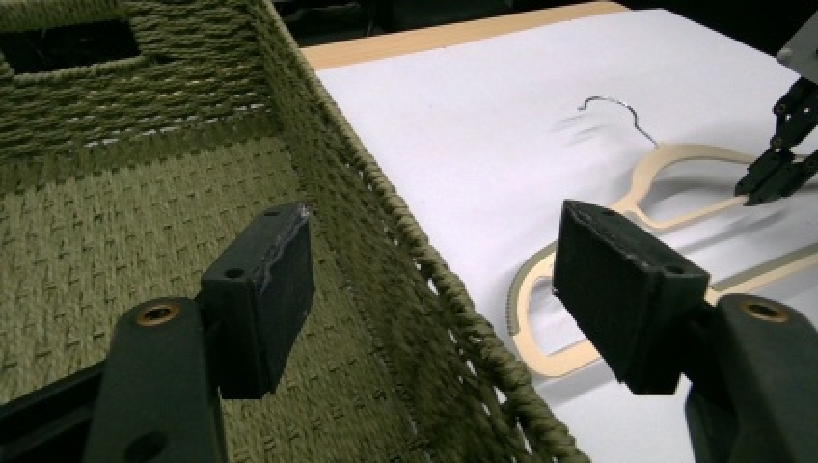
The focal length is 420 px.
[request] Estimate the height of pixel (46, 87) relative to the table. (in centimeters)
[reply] 5.8 cm
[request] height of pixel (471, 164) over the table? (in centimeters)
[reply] 0.0 cm
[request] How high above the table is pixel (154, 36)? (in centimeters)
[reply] 8.4 cm
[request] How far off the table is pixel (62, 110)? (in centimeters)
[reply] 4.0 cm
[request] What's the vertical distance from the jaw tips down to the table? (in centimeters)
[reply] 15.1 cm
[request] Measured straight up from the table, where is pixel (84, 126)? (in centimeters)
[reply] 2.5 cm
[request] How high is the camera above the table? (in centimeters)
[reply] 22.8 cm
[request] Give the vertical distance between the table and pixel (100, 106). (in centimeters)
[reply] 3.8 cm
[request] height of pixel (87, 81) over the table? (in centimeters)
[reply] 5.8 cm
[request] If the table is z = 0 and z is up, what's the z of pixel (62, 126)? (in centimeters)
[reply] 2.7 cm
